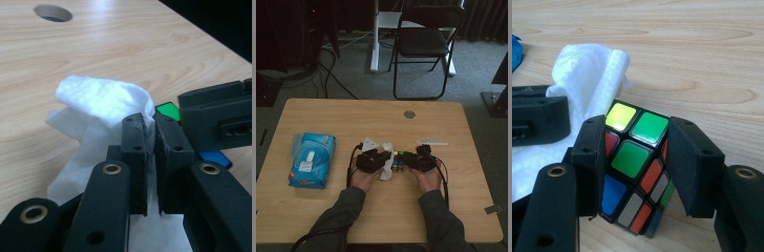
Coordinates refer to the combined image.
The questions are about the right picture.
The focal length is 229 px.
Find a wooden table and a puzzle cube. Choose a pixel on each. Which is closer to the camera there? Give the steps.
Wooden table: pixel (734, 63), depth ≈ 18.1 cm
Puzzle cube: pixel (635, 167), depth ≈ 9.4 cm
Depths: 9.4 < 18.1
Closer: puzzle cube
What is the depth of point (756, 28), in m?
0.19
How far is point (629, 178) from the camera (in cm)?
9.2
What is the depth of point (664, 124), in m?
0.10
